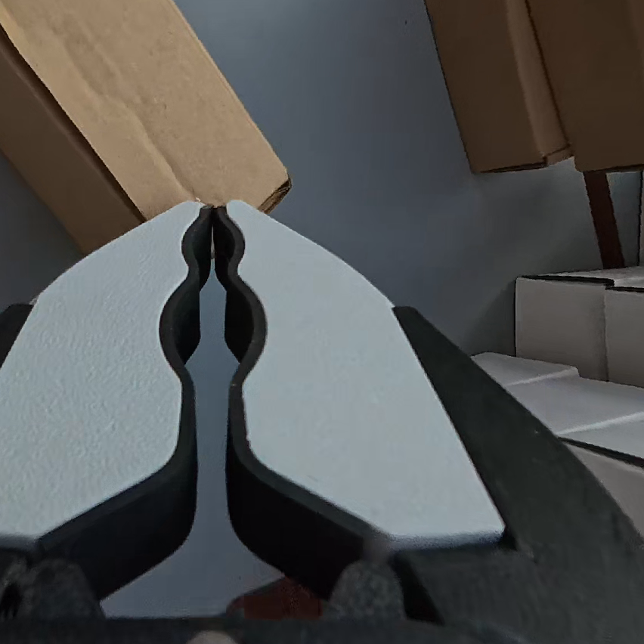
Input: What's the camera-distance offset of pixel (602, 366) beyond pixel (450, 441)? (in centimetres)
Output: 24.5 centimeters
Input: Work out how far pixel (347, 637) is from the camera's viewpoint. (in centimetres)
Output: 5.7 centimeters
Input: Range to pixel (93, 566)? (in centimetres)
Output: 7.0 centimeters
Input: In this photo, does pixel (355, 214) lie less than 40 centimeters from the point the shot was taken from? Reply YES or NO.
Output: YES
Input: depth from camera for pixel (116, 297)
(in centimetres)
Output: 9.3 centimeters
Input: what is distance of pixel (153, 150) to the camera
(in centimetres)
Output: 13.3 centimeters
